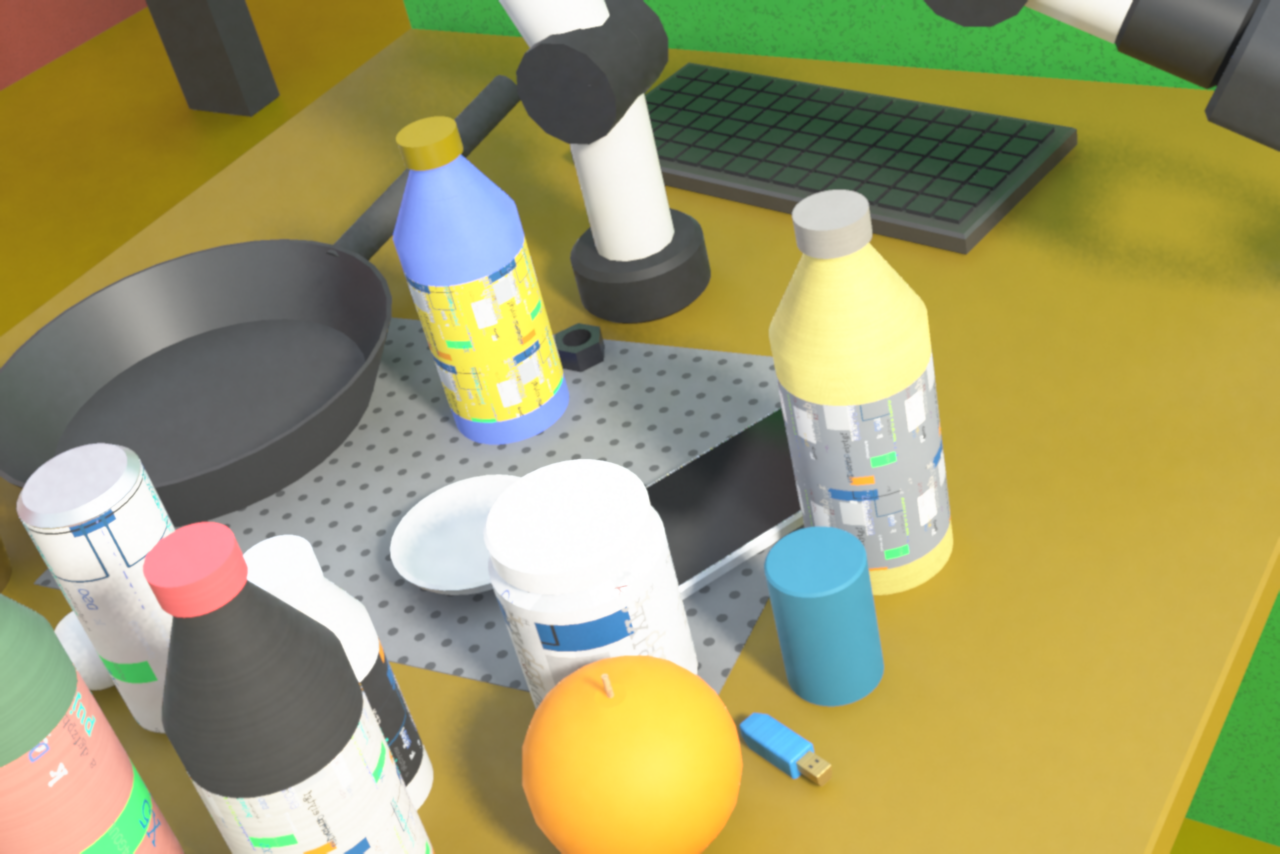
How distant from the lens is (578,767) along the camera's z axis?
1.923 feet

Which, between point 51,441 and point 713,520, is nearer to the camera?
point 713,520

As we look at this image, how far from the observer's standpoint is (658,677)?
60.6 cm

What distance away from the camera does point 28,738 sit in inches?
22.36

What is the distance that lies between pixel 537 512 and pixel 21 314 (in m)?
2.238

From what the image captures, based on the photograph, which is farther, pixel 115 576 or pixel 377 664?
pixel 115 576

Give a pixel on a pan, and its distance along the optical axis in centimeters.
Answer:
(220, 359), 98.3 centimeters

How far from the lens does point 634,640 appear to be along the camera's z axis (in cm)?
64.9

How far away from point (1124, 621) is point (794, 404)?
0.165 metres

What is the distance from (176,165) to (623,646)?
2.554 meters

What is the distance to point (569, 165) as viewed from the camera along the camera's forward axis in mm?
1099

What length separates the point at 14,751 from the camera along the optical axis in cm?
56.6

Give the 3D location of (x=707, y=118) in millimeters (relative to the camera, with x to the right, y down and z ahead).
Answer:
(45, -204, 1075)

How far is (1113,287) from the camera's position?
86.6 centimetres

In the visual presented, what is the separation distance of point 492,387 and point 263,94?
2.430 meters

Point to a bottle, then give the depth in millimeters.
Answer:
(271, 712), 525 millimeters

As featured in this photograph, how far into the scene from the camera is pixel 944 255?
0.922m

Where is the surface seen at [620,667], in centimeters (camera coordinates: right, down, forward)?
(-0.7, 9.0, 61.2)

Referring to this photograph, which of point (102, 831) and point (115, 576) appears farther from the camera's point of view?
point (115, 576)
